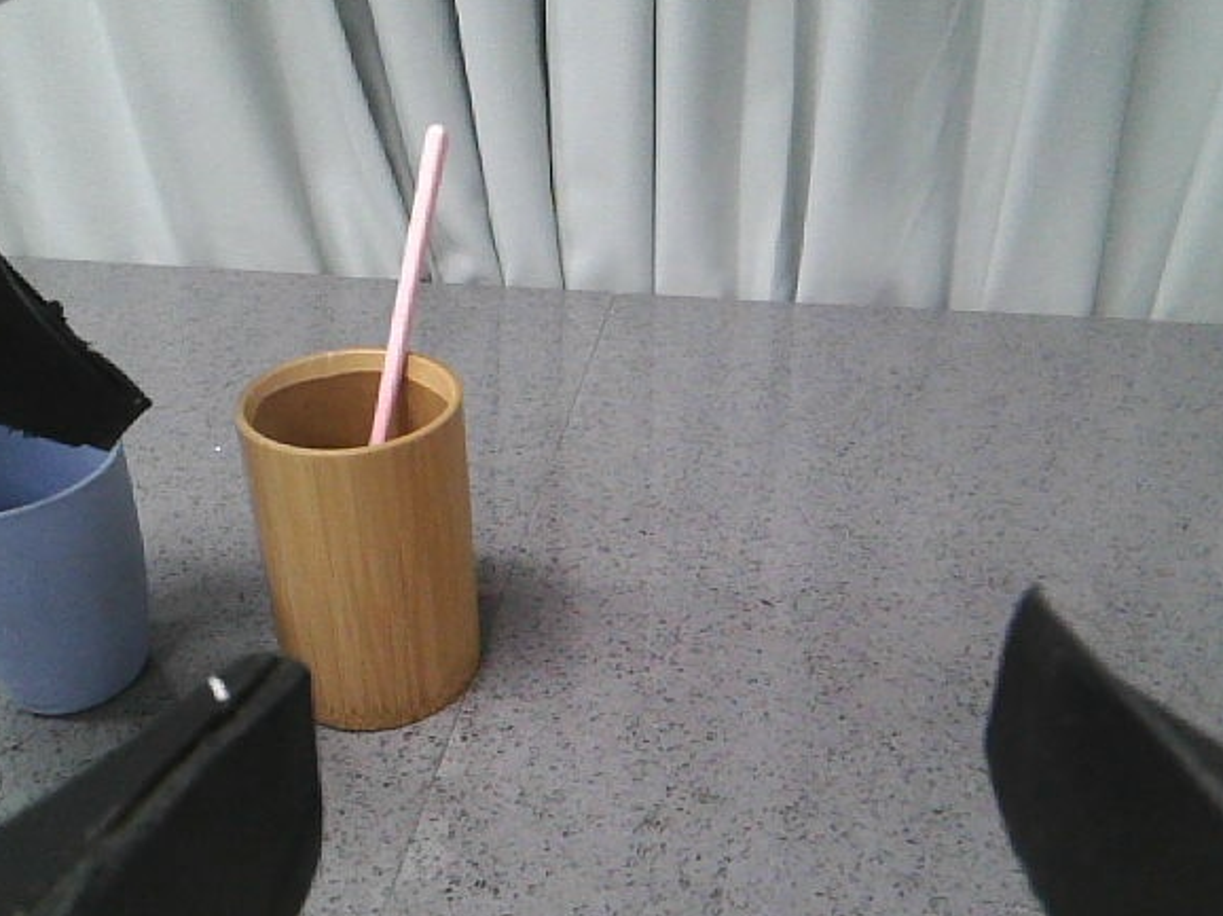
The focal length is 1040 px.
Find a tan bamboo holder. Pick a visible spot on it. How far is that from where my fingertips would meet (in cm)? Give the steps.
Where the fingertips would meet: pixel (652, 720), depth ≈ 11.7 cm
Tan bamboo holder: pixel (362, 534), depth ≈ 36.8 cm
Ahead = object depth - fingertip depth = 36.8 - 11.7 = 25.1 cm
Right of the fingertips ≈ -9.6 cm
Down from the fingertips ≈ 0.3 cm
Distance = √(ahead² + right² + down²) = √(25.1² + (-9.6)² + 0.3²) = 26.9 cm
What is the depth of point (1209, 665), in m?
0.450
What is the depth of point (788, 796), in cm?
38.7
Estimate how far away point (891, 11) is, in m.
0.685
